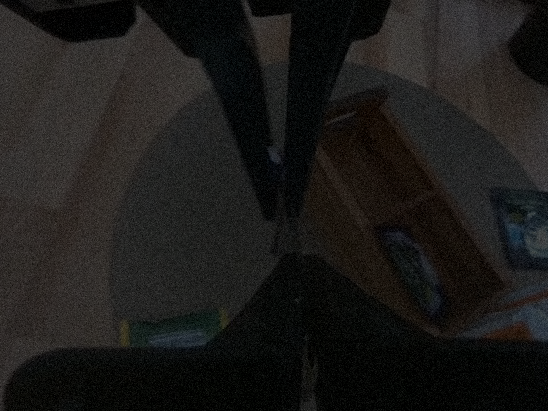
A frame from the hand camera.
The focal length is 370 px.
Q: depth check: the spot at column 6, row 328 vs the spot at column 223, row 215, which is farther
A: spot at column 223, row 215
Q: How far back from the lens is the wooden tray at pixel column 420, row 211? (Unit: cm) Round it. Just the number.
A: 27
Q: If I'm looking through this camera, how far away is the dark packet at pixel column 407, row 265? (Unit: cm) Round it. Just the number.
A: 22
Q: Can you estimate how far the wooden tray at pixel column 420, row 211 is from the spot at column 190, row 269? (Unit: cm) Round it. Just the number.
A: 17
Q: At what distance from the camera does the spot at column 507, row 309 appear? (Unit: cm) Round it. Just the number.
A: 21
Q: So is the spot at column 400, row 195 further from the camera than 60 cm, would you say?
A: no
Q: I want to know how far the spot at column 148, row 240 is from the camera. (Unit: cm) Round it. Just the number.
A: 24
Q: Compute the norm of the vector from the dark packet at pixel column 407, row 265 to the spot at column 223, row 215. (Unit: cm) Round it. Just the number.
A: 13
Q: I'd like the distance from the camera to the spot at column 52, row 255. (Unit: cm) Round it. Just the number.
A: 23
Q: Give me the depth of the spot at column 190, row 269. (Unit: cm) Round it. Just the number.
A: 24
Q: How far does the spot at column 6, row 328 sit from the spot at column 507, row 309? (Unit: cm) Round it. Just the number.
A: 29
